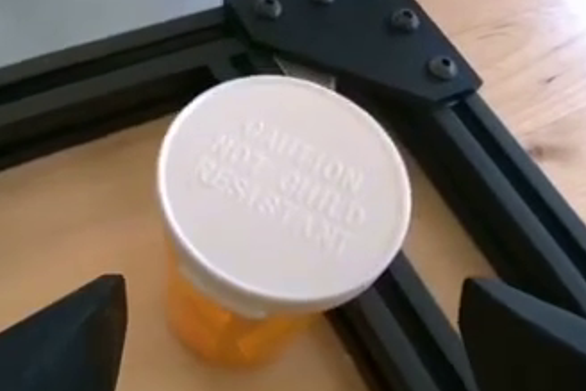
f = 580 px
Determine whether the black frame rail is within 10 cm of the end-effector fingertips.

yes

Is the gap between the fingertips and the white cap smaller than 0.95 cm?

no

